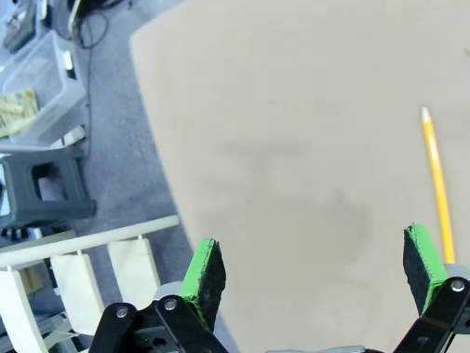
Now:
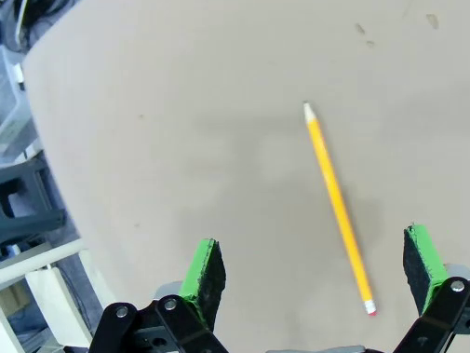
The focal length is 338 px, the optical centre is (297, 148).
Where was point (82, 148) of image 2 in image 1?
[197, 124]
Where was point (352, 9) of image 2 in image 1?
[460, 36]
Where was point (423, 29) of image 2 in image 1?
out of view
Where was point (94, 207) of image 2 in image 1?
[201, 181]
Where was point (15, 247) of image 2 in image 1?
[37, 230]
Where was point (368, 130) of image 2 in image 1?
[467, 135]
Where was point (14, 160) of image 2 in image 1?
[50, 145]
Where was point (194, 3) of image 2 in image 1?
[328, 9]
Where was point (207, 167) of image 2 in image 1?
[329, 152]
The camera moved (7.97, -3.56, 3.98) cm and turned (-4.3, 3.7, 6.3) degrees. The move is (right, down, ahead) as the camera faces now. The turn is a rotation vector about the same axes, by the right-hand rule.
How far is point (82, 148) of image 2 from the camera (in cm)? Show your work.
In image 1: (197, 124)
Lens distortion: too large to triangulate
Depth by eye ≈ 27.4 cm
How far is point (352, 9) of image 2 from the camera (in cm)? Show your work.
In image 1: (460, 36)
Lens distortion: too large to triangulate
Depth by eye ≈ 24.0 cm
